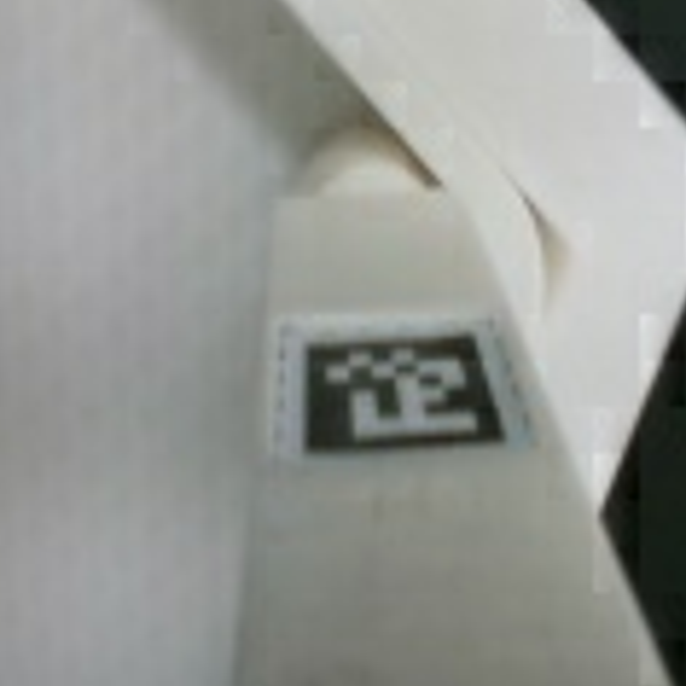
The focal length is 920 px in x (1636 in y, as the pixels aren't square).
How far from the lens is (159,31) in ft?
0.580

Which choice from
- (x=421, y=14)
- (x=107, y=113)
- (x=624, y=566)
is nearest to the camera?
(x=421, y=14)

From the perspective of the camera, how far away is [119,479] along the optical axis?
0.189 m

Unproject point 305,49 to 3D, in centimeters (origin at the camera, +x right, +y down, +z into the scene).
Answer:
(-0.7, -3.2, 17.9)

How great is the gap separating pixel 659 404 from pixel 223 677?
99 mm

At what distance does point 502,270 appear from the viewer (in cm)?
15.8

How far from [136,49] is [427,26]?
0.193ft

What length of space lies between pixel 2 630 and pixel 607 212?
0.427 ft

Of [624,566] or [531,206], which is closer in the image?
[531,206]

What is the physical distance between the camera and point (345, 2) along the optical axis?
152mm

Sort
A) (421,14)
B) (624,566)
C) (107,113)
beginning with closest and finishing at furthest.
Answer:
(421,14) → (107,113) → (624,566)

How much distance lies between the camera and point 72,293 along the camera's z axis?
0.183 m

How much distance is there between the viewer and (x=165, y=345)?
186mm

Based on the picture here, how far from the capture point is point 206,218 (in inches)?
7.19

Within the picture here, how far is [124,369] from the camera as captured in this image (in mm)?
186

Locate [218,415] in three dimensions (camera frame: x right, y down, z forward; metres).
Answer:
(-0.026, 0.008, 0.188)

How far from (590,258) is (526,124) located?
0.018 metres

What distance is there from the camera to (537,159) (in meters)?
0.157

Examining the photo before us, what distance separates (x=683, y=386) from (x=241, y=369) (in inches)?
3.68

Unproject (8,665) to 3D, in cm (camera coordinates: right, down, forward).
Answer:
(-7.0, 3.8, 19.4)

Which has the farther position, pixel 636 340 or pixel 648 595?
pixel 648 595

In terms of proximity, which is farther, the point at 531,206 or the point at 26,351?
the point at 26,351

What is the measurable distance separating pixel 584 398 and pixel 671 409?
1.62 inches
